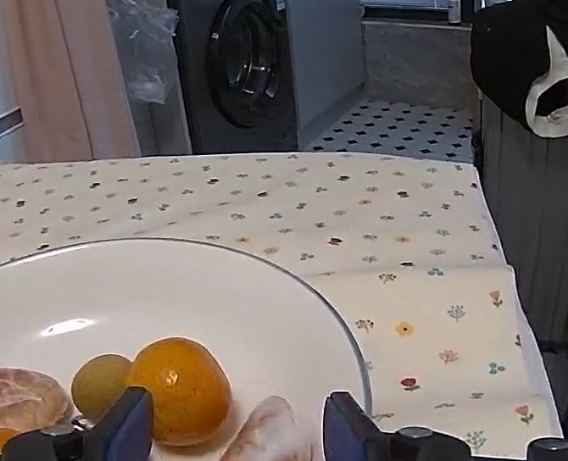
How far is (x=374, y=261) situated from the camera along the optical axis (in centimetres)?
32.1

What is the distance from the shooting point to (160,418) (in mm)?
198

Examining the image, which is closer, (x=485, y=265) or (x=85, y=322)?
(x=85, y=322)

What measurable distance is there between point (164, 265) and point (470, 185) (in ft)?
0.715

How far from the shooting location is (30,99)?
3.894 feet

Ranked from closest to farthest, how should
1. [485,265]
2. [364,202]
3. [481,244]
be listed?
[485,265] → [481,244] → [364,202]

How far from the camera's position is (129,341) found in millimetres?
259

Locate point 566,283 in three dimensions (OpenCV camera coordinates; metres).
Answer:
(0.533, 0.095, 1.106)

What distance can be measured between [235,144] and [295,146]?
0.383 m

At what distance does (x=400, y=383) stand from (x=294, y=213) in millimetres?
158

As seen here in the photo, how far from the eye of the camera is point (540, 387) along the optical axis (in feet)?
0.754

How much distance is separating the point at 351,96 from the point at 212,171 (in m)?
2.274

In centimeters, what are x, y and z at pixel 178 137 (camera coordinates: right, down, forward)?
(-27.9, -24.9, 166.1)

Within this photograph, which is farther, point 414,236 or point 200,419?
point 414,236

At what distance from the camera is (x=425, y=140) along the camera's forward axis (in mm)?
2311

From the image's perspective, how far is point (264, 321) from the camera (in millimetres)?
242

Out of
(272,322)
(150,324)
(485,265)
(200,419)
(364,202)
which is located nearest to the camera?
(200,419)

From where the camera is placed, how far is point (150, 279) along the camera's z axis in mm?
270

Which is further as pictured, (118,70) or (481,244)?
(118,70)

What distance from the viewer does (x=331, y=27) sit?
2.360 metres

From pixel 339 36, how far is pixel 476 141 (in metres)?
1.408

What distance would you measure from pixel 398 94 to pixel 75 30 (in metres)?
1.779

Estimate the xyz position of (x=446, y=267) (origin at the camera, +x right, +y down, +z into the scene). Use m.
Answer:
(0.077, 0.017, 0.292)
